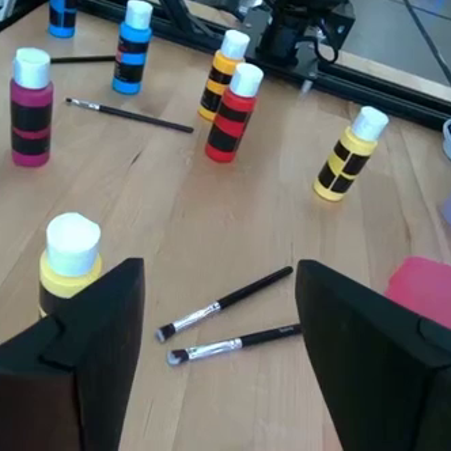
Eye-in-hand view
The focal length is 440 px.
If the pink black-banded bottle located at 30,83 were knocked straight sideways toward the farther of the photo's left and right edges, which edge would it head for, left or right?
right
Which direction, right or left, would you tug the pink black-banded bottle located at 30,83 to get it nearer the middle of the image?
right
